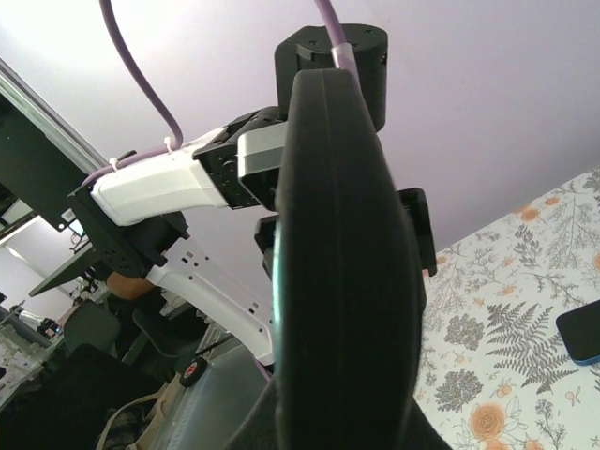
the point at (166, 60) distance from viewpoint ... 699 millimetres
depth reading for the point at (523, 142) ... 664 millimetres
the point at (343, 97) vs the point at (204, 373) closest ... The point at (343, 97)
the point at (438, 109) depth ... 663 millimetres
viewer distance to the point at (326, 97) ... 78 millimetres
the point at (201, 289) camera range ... 490 millimetres
